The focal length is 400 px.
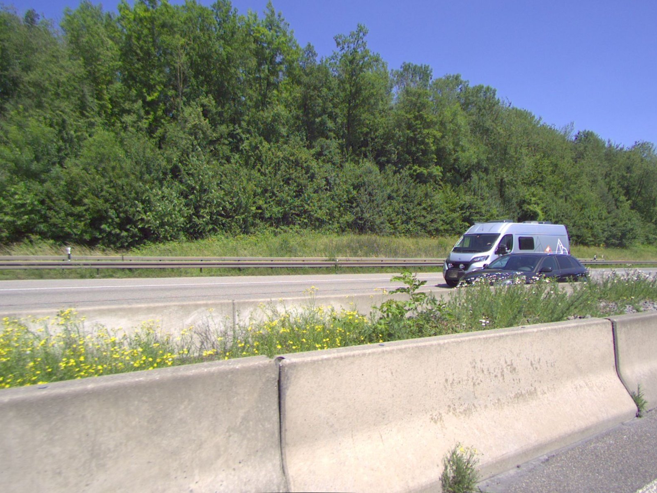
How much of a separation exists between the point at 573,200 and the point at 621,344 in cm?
6351

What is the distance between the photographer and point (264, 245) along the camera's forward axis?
2610 centimetres

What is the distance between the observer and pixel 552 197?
180 ft

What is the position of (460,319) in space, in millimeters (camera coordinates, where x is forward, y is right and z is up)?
(4407, 1407, -757)

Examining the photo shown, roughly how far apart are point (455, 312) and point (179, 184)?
2648cm

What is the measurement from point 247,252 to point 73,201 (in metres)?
10.7

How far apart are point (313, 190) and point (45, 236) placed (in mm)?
18291

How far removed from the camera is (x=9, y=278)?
1456cm

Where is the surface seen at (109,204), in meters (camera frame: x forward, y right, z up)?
(24.30, -13.49, 2.50)

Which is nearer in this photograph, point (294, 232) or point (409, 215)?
point (294, 232)

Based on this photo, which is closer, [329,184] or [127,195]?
[127,195]

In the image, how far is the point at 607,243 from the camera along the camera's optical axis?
2477 inches

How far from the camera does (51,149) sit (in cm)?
2419

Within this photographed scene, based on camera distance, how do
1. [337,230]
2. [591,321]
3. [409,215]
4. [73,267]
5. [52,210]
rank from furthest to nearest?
1. [409,215]
2. [337,230]
3. [52,210]
4. [73,267]
5. [591,321]

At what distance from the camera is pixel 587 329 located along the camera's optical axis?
377 cm

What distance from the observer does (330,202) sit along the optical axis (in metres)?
32.7

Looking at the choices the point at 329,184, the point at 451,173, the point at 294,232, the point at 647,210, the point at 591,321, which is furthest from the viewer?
the point at 647,210

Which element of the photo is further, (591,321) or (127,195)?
(127,195)

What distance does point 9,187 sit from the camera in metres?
21.9

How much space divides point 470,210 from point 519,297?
4141cm

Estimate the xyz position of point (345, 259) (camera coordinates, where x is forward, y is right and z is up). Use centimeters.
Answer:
(2498, 102, -80)

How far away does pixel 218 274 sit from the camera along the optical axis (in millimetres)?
18438

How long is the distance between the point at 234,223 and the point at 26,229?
12259mm
